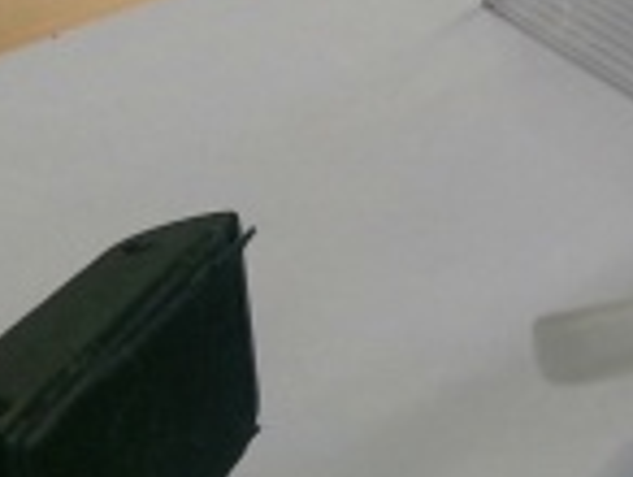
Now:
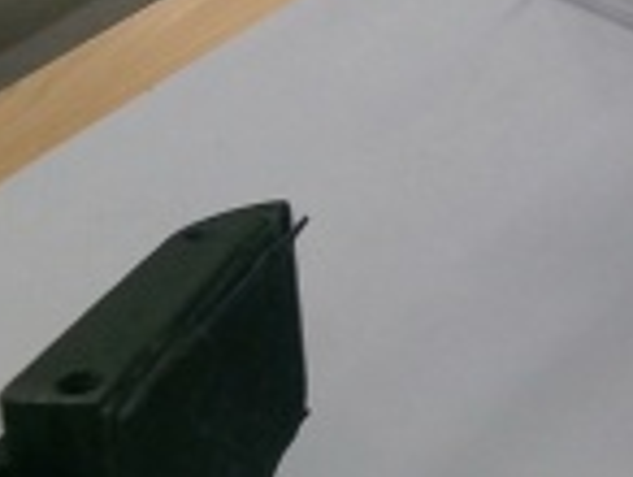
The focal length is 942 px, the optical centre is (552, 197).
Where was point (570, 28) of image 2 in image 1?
[509, 50]
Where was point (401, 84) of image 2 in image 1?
[326, 76]
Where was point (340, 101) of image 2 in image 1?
[259, 83]
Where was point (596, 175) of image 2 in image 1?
[515, 198]
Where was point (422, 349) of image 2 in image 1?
[304, 348]
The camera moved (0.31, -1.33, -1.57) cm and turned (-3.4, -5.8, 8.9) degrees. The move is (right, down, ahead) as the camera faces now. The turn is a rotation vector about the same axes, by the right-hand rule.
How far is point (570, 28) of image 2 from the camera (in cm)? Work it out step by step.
Same point in image 1: (509, 50)
Lens distortion: small
Without the rotation = (509, 50) rotated by (3.4, 5.8, -8.9) degrees = (577, -6)
Shift in y = -6 - 28 = -34 px
Pixels from centre = -6 - 197 = -203 px
Depth = (focal length * move down - pixels from centre * move ahead) / shift = (942 * (-1.33) - (-203) * (-1.57)) / (-34) = (-1252.86 - 318.71) / (-34) = -1571.57 / (-34) = 46.2 cm
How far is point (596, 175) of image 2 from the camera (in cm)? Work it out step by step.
Same point in image 1: (515, 198)
Lens distortion: small
Without the rotation = (515, 198) rotated by (3.4, 5.8, -8.9) degrees = (606, 141)
Shift in y = 141 - 175 = -34 px
Pixels from centre = 141 - 197 = -56 px
Depth = (focal length * move down - pixels from centre * move ahead) / shift = (942 * (-1.33) - (-56) * (-1.57)) / (-34) = (-1252.86 - 87.92) / (-34) = -1340.78 / (-34) = 39.4 cm
